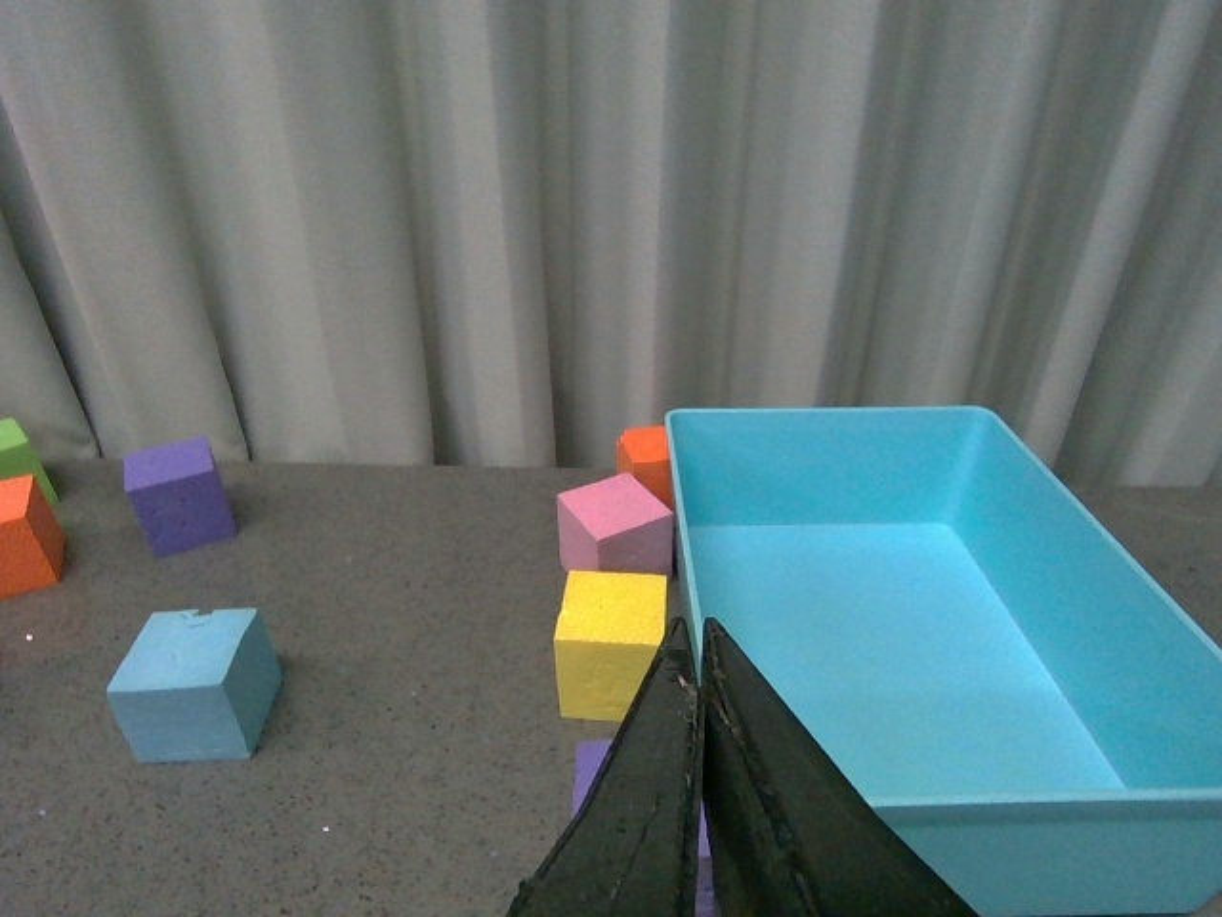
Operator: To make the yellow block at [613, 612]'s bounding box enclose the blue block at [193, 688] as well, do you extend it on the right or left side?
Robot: Left.
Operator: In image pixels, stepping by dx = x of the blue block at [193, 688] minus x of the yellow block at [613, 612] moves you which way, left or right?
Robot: Left.
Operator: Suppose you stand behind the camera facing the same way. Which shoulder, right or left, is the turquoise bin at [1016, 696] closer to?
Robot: Right.
